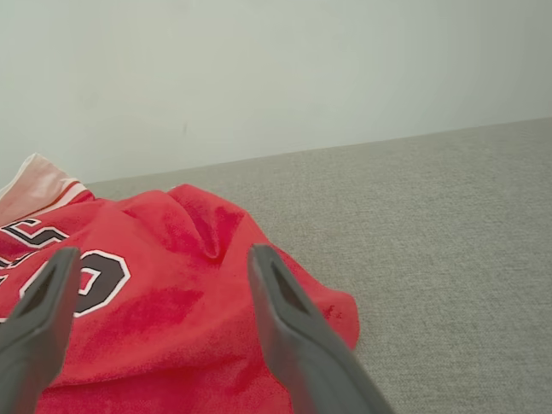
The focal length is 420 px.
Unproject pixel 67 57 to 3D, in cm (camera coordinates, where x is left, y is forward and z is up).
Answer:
(28.3, 54.5, 20.9)

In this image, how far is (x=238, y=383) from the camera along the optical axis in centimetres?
18.0

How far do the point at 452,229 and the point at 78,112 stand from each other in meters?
0.51

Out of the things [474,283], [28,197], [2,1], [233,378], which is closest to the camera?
[233,378]

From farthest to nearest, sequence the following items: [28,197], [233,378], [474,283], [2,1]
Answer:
1. [2,1]
2. [28,197]
3. [474,283]
4. [233,378]

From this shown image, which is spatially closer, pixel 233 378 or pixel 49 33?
pixel 233 378

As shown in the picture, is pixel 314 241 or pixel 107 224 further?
pixel 314 241

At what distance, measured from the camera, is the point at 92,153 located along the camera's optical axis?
23.80 inches

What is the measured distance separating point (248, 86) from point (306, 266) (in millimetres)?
376

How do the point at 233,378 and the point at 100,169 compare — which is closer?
the point at 233,378

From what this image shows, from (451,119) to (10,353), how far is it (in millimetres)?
624

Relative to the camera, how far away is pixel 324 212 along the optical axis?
0.32 metres

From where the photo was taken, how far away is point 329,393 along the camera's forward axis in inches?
2.75

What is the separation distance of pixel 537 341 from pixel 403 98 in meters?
0.44

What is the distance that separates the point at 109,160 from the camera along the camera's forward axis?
0.61 m

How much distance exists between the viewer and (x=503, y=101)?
0.60 meters

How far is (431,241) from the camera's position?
0.28 metres

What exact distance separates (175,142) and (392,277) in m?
0.43

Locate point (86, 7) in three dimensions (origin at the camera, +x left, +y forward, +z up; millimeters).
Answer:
(242, 521, 261)

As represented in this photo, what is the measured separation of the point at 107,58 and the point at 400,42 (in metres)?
0.37

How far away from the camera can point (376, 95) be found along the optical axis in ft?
1.94

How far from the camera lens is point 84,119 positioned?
581mm

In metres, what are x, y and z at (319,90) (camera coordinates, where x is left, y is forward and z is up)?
(-0.054, 0.586, 0.152)
